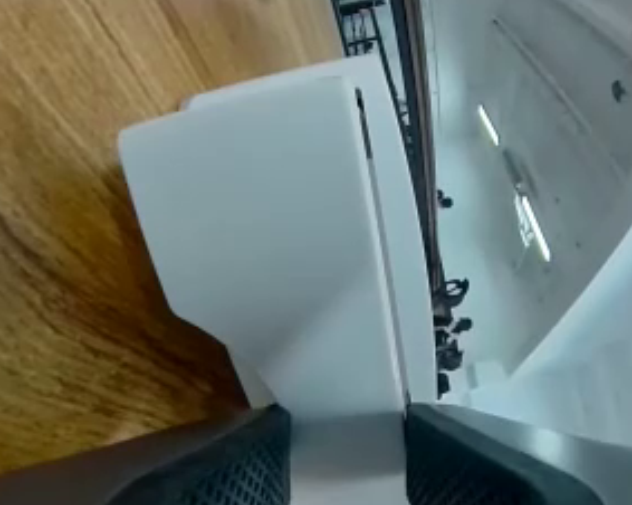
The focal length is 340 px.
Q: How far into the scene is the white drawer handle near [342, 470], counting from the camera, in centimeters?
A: The white drawer handle near [342, 470] sits about 10.2 cm away.
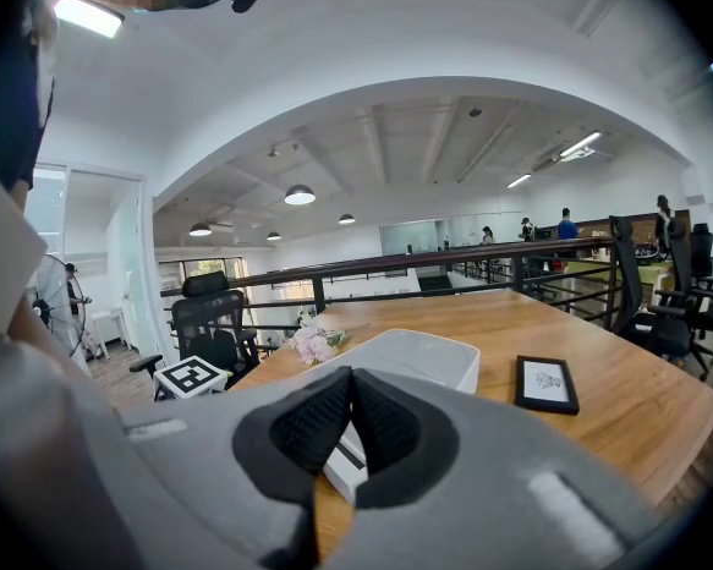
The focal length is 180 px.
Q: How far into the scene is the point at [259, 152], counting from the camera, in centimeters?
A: The point at [259, 152] sits about 252.6 cm away.
